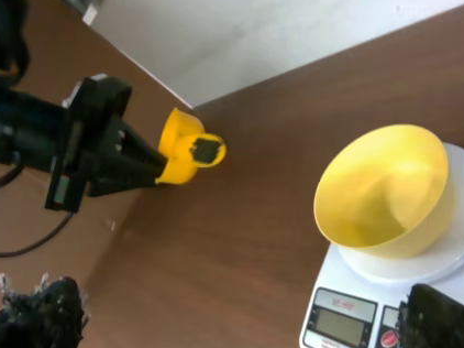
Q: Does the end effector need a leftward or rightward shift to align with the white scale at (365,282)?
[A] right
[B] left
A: [A]
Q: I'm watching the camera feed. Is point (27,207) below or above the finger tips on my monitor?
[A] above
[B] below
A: [A]
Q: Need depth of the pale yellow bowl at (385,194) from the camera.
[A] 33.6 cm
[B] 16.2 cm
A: [A]
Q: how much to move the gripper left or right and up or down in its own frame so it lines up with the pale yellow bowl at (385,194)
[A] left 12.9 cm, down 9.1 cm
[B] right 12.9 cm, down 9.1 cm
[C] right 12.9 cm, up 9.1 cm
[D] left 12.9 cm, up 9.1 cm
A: [B]
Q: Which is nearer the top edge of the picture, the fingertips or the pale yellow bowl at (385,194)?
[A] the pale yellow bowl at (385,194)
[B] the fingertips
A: [A]
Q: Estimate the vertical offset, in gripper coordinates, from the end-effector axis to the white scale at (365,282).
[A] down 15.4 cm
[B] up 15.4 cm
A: [A]
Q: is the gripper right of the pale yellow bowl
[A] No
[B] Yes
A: [A]
